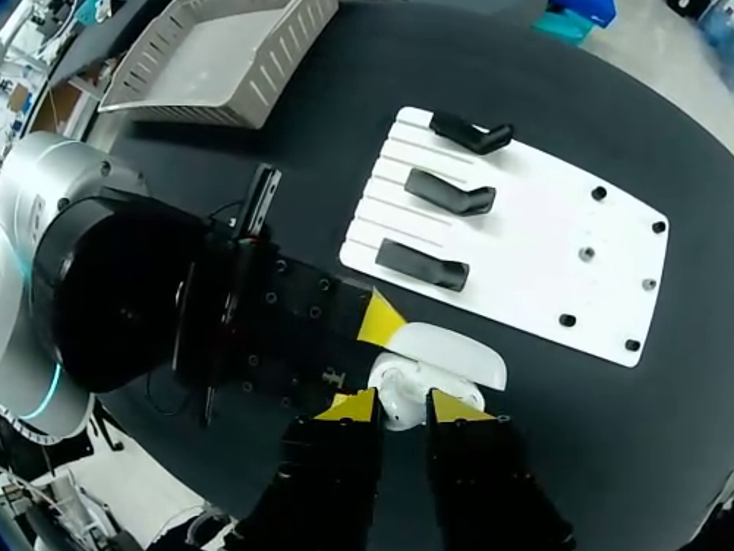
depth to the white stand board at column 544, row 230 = 22.8 cm.
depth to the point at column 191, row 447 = 29.9 cm.
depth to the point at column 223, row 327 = 12.7 cm.
